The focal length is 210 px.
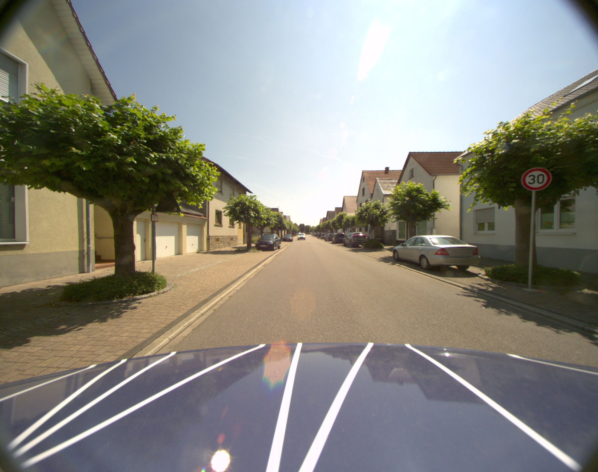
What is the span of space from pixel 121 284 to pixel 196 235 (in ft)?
37.4

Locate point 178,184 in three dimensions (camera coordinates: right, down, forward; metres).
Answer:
(-3.03, -1.35, 5.25)

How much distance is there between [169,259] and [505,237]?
1810 centimetres

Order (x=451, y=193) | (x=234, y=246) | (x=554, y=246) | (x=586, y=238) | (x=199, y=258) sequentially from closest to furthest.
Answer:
(x=586, y=238), (x=554, y=246), (x=199, y=258), (x=451, y=193), (x=234, y=246)

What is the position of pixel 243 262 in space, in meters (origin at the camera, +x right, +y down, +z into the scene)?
(-3.21, 1.40, 11.94)

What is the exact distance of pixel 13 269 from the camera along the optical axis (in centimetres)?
561

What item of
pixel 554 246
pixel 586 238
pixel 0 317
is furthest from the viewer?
pixel 554 246

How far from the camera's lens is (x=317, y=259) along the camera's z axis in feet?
43.3

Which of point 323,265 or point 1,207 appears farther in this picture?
point 323,265

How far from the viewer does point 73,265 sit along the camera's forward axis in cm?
705

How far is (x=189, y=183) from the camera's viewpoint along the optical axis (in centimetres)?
524

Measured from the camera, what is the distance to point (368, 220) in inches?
776

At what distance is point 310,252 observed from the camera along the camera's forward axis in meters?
18.0

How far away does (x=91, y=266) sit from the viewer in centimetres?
763

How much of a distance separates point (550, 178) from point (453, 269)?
4.83 meters

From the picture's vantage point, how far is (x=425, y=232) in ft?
58.2

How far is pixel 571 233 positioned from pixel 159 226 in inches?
741

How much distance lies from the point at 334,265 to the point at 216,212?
1322cm

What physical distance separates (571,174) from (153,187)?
9.99 metres

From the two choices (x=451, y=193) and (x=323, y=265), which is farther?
(x=451, y=193)

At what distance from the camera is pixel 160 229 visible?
39.4ft

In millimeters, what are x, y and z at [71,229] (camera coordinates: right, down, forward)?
(-7639, -303, 7016)

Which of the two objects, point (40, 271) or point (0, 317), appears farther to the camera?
point (40, 271)
